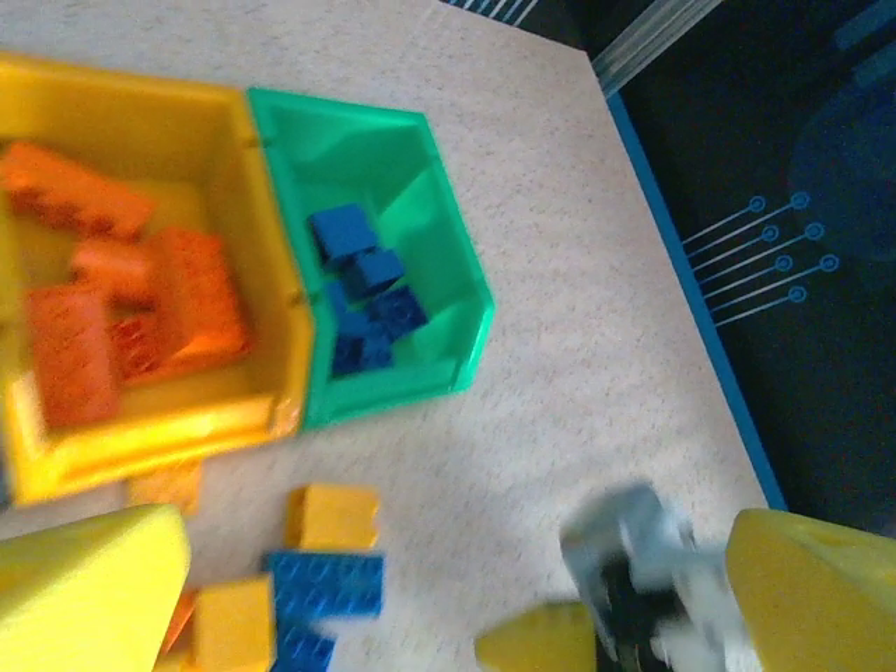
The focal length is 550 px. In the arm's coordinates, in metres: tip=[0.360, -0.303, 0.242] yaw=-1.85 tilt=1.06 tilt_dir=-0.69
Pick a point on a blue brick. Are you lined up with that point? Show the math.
Blue brick: at (315, 584)
Where the gripper would land if it went straight down: (185, 572)
Error right in the image ≈ 0.059 m
Error up in the image ≈ -0.004 m
Image right, in the arm's axes = (cos(yaw), sin(yaw)) = (cos(-1.85), sin(-1.85)) = (-0.276, -0.961)
Image up, in the arm's axes = (-sin(yaw), cos(yaw)) = (0.961, -0.276)
Move = error right × image right + error up × image up = 0.059 × (-0.276, -0.961) + (-0.004) × (0.961, -0.276) = (-0.020, -0.056) m
Goal = tip + move = (0.360, -0.303) + (-0.020, -0.056) = (0.340, -0.359) m
Length of the move = √((-0.020)² + (-0.056)²) = 0.059 m
Lined up (within 0.02 m)? 0.059 ≥ 0.02, so no
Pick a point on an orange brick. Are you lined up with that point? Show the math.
Orange brick: at (51, 188)
Where the gripper would land if it went straight down: (185, 572)
Error right in the image ≈ -0.101 m
Error up in the image ≈ 0.164 m
Image right, in the arm's axes = (cos(yaw), sin(yaw)) = (cos(-1.85), sin(-1.85)) = (-0.276, -0.961)
Image up, in the arm's axes = (-sin(yaw), cos(yaw)) = (0.961, -0.276)
Move = error right × image right + error up × image up = -0.101 × (-0.276, -0.961) + 0.164 × (0.961, -0.276) = (0.185, 0.052) m
Goal = tip + move = (0.360, -0.303) + (0.185, 0.052) = (0.545, -0.251) m
Length of the move = √(0.185² + 0.052²) = 0.192 m
Lined up (within 0.02 m)? 0.192 ≥ 0.02, so no
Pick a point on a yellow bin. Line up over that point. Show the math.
Yellow bin: at (178, 139)
Where the gripper would land if it went straight down: (185, 572)
Error right in the image ≈ -0.056 m
Error up in the image ≈ 0.210 m
Image right, in the arm's axes = (cos(yaw), sin(yaw)) = (cos(-1.85), sin(-1.85)) = (-0.276, -0.961)
Image up, in the arm's axes = (-sin(yaw), cos(yaw)) = (0.961, -0.276)
Move = error right × image right + error up × image up = -0.056 × (-0.276, -0.961) + 0.210 × (0.961, -0.276) = (0.217, -0.004) m
Goal = tip + move = (0.360, -0.303) + (0.217, -0.004) = (0.577, -0.307) m
Length of the move = √(0.217² + (-0.004)²) = 0.217 m
Lined up already (within 0.02 m)? 0.217 ≥ 0.02, so no
